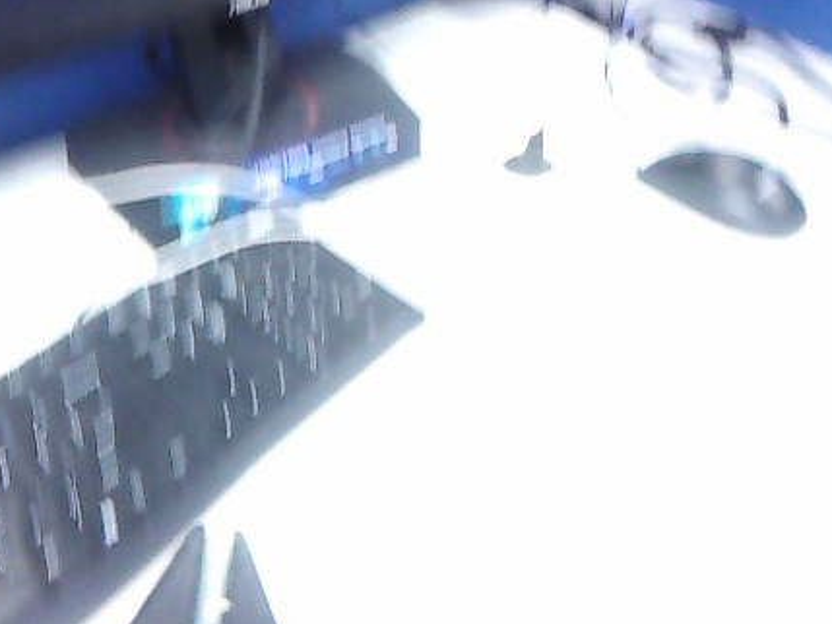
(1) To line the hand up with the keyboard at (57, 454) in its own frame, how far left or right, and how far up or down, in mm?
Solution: left 115 millimeters, down 250 millimeters
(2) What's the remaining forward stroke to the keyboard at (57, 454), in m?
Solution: ~0.252 meters
